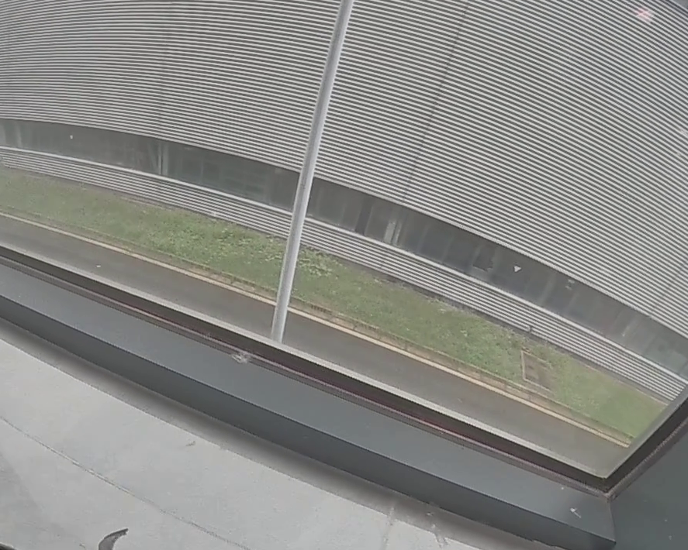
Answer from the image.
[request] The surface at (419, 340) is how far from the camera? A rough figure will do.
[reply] Estimated at 40 centimeters.
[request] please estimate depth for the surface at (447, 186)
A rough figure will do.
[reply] The surface at (447, 186) sits about 34 centimeters away.
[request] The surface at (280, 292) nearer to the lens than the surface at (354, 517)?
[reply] No.
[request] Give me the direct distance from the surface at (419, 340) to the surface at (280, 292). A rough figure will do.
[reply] Roughly 15 centimeters.
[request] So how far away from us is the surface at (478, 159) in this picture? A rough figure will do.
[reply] Roughly 32 centimeters.
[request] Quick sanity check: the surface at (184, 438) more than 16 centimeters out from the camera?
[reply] Yes.
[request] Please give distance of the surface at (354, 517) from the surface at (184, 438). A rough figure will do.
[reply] I'd say 19 centimeters.
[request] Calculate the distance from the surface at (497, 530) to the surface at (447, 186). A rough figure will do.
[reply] They're about 35 centimeters apart.
